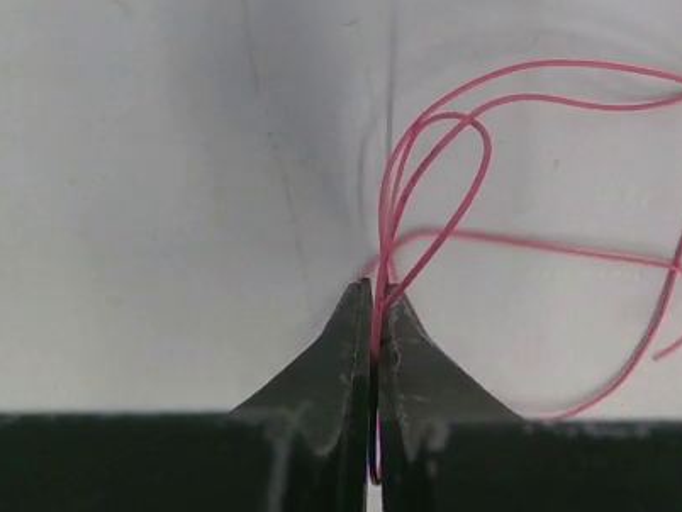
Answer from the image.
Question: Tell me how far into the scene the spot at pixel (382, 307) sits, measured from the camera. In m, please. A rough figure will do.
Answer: 0.13 meters.

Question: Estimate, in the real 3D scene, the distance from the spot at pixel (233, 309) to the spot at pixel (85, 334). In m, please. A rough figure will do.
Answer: 0.04 meters.

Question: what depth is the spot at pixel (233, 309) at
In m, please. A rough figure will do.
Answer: 0.18 meters.

